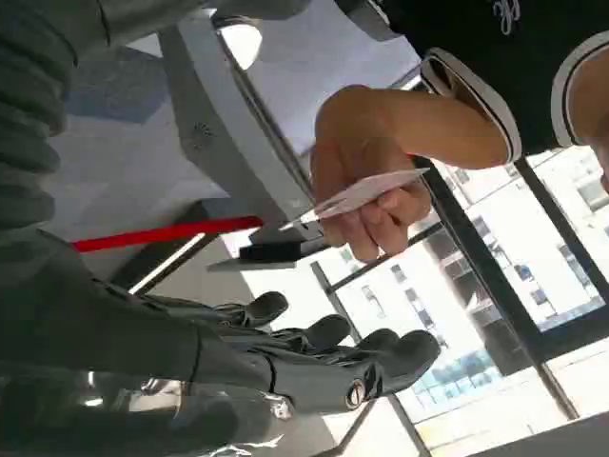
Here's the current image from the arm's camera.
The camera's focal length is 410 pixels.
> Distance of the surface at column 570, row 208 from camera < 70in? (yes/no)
No
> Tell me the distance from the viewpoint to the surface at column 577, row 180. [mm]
About 2989mm
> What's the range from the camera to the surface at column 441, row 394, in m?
About 3.939m
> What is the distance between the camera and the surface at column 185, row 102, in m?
About 1.408m
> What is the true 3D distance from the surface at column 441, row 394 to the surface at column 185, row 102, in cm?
About 369.8cm
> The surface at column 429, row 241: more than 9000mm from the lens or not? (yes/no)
No
